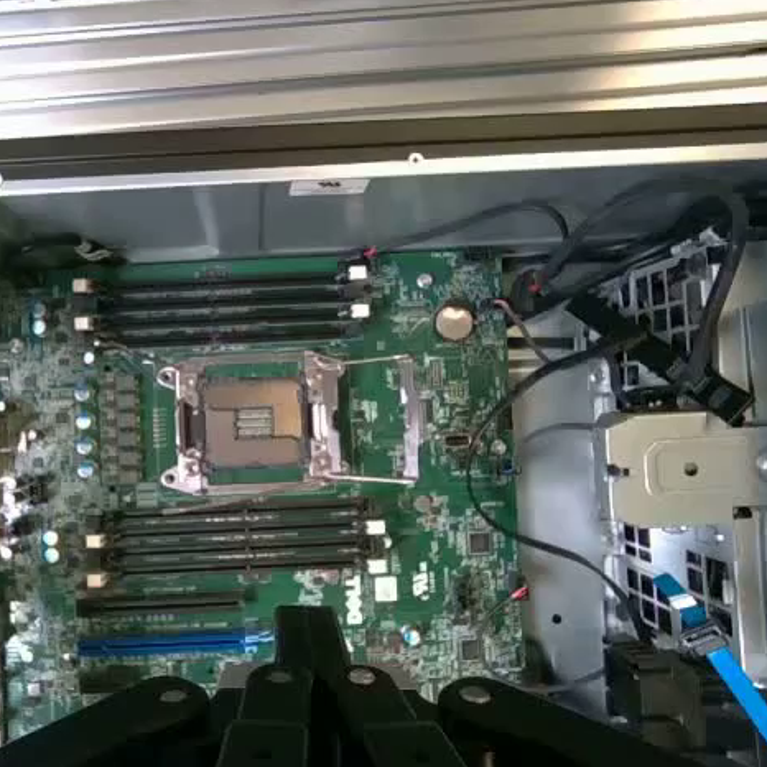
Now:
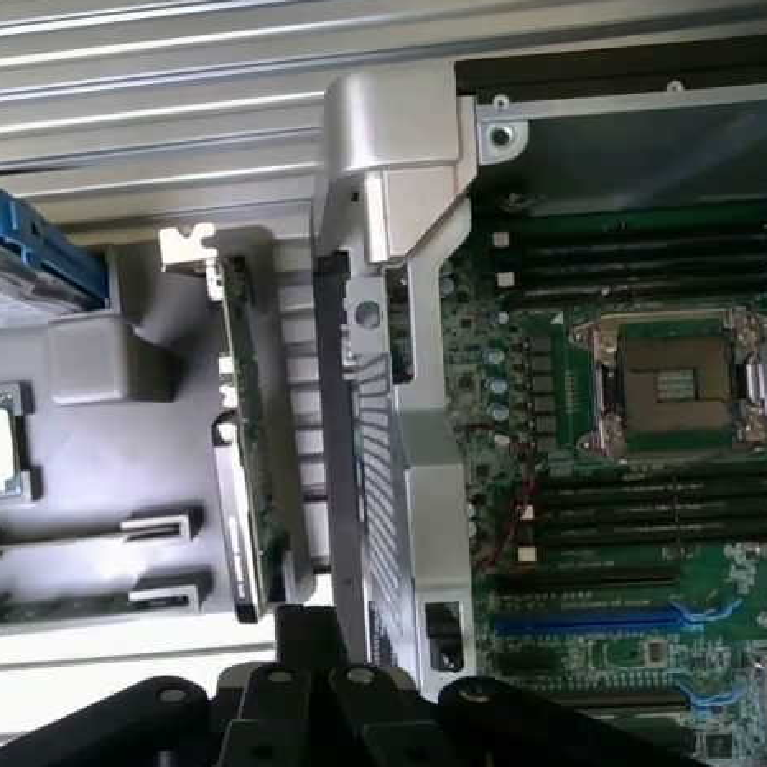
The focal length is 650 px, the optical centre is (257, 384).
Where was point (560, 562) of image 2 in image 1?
[144, 587]
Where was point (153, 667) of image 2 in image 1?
out of view
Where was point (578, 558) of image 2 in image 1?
[162, 584]
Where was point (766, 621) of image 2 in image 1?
hidden
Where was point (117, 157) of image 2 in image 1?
out of view
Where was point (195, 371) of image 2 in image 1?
out of view
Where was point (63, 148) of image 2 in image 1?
out of view
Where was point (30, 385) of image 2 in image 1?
out of view
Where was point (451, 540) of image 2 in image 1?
out of view
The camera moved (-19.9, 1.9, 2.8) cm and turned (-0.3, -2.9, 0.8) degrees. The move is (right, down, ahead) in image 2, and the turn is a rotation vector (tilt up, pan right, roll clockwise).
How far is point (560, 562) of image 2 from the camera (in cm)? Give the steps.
Match in image 1: (144, 587)
Lens distortion: small
Corrected for the turn = (144, 587) rotated by (0.3, 2.9, -0.8) degrees = (181, 583)
Shift in x = 181 - 560 = -379 px
Pixels from centre = 181 - 257 = -76 px
Depth = (focal length × move right - pixels from centre × move ahead) / shift = (650 × (-19.9) - (-76) × 2.8) / (-379) = (-12935 - (-212.8)) / (-379) = -12722.2 / (-379) = 33.6 cm
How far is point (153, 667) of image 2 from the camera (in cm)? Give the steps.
Match in image 1: out of view, so can't triangulate
Estimated depth ≈ 35.6 cm
